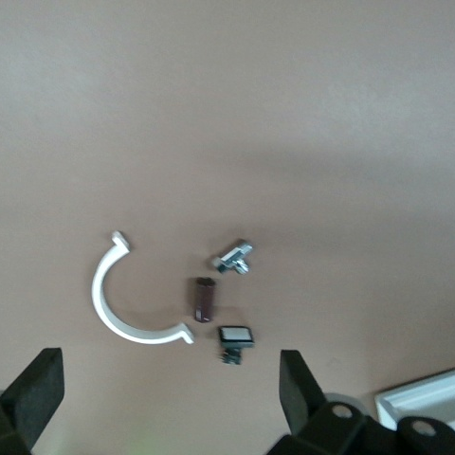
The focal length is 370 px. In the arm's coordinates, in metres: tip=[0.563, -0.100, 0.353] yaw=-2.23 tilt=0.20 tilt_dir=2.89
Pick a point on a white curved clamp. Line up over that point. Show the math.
White curved clamp: pixel (148, 336)
Where the gripper would land: (166, 208)
Gap right in the image ≈ -0.035 m
Gap up in the image ≈ -0.195 m
Image right, in the arm's axes = (cos(yaw), sin(yaw)) = (cos(-2.23), sin(-2.23)) = (-0.612, -0.790)
Image up, in the arm's axes = (-sin(yaw), cos(yaw)) = (0.790, -0.612)
Move = gap right × image right + gap up × image up = -0.035 × (-0.612, -0.790) + (-0.195) × (0.790, -0.612) = (-0.133, 0.147) m
Target = tip + move = (0.563, -0.100) + (-0.133, 0.147) = (0.430, 0.047) m
Distance to move = √((-0.133)² + 0.147²) = 0.198 m
Lined up already (within 0.02 m)? 0.198 ≥ 0.02, so no
